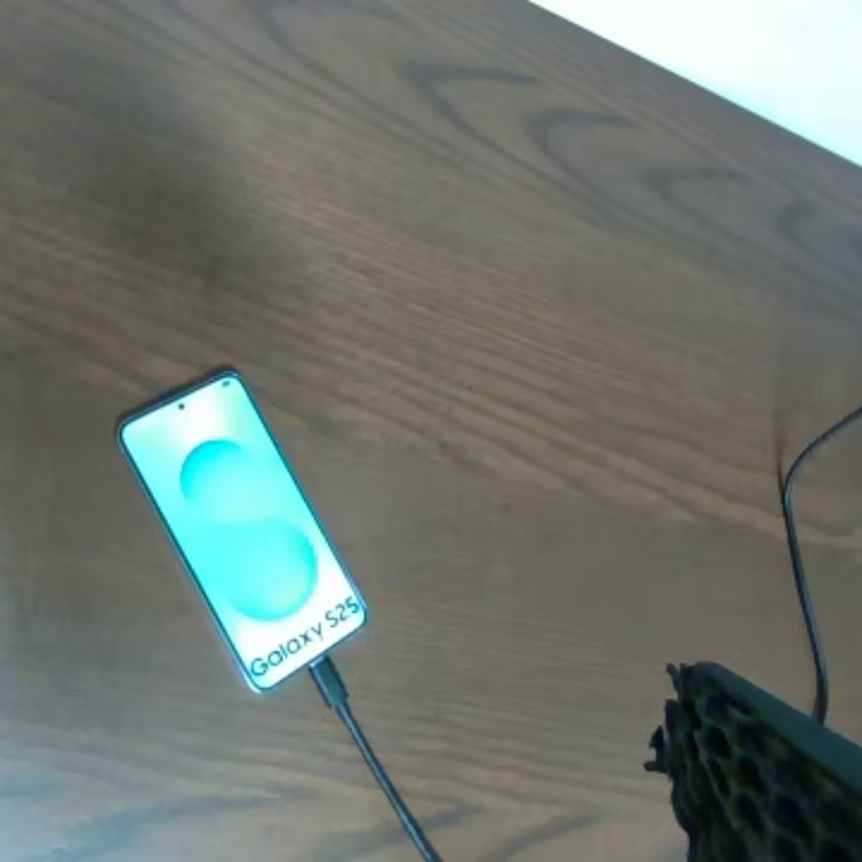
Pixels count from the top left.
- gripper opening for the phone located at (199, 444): 6.8 cm
